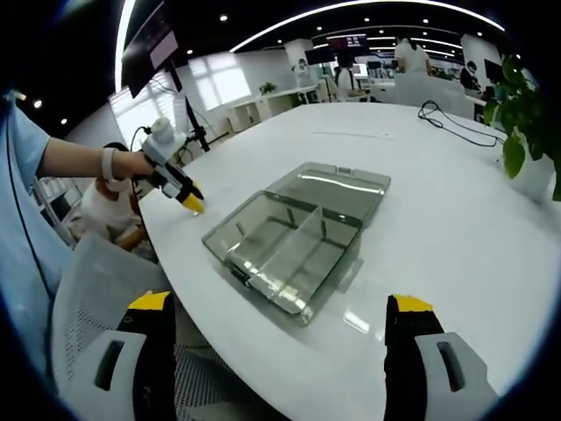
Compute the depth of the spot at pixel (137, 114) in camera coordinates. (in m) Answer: The camera is 2.852 m from the spot at pixel (137, 114).
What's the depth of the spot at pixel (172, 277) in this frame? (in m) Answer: 0.246 m.
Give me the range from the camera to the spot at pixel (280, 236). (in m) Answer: Its depth is about 0.254 m.
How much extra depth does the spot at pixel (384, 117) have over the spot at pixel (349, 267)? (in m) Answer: The spot at pixel (384, 117) sits 0.377 m further back.
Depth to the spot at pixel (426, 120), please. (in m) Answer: 0.484 m from the camera.
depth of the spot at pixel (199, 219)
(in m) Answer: I'd estimate 0.348 m.
